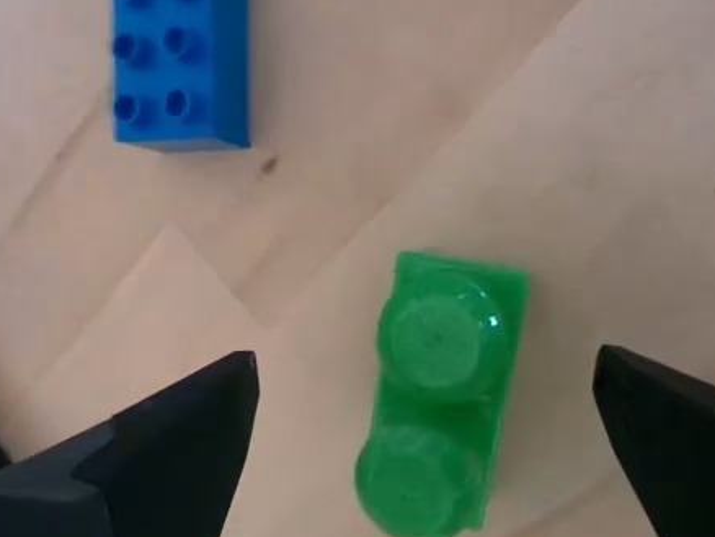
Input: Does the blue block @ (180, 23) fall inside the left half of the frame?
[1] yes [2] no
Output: [1] yes
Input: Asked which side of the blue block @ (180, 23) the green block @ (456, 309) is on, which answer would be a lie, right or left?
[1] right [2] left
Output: [2] left
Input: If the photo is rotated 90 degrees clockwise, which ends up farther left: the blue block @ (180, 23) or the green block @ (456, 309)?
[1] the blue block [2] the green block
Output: [2] the green block
